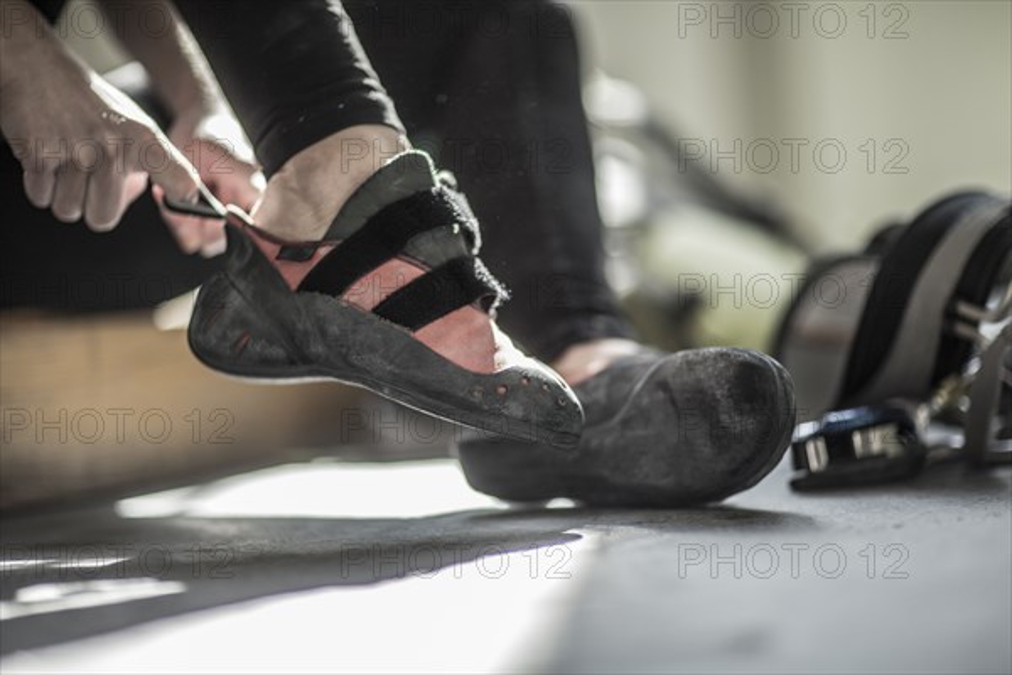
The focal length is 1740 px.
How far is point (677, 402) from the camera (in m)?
1.061
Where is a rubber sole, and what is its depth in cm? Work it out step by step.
Position in the image: (344, 361)
Opposite edges: (196, 318), (577, 436)
Size in pixels = √((577 − 196)² + (436 − 318)²) = 399 px
True size ≈ 24.0 cm
Distance from the camera = focal length × true size ÷ size in pixels = 1740 × 24.0 ÷ 399 = 104.7 cm
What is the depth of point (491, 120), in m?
1.233
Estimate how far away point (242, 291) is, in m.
1.060
